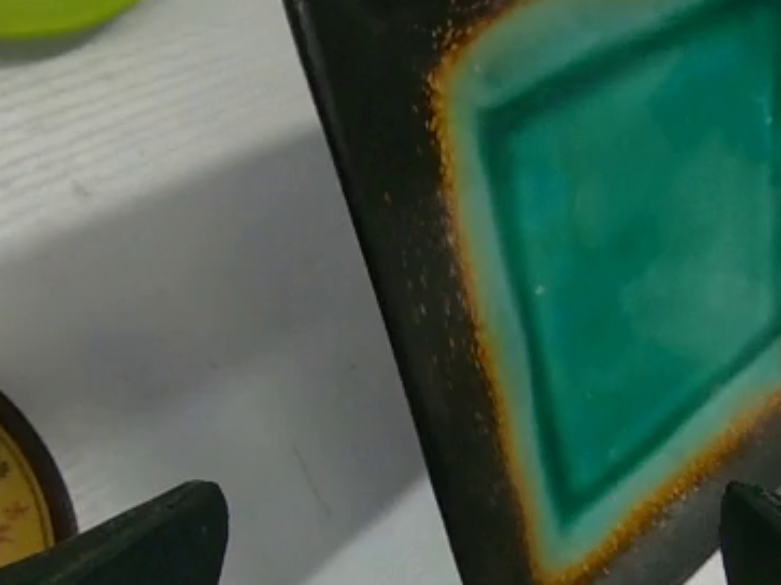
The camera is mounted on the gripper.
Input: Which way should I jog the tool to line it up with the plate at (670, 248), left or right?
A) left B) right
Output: B
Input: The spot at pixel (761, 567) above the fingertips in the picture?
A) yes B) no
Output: B
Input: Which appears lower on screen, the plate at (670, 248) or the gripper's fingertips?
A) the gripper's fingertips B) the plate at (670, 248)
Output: A
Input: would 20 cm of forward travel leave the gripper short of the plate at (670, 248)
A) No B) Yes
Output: A
